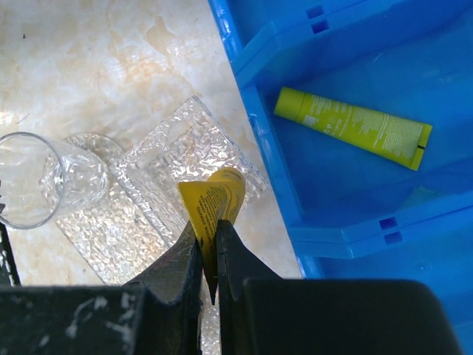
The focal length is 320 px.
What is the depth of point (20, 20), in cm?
36.8
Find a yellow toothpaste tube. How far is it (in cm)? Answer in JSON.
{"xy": [391, 136], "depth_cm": 30.1}
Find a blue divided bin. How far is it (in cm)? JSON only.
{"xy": [428, 61], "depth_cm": 30.7}
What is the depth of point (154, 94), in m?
0.349
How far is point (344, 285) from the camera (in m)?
0.034
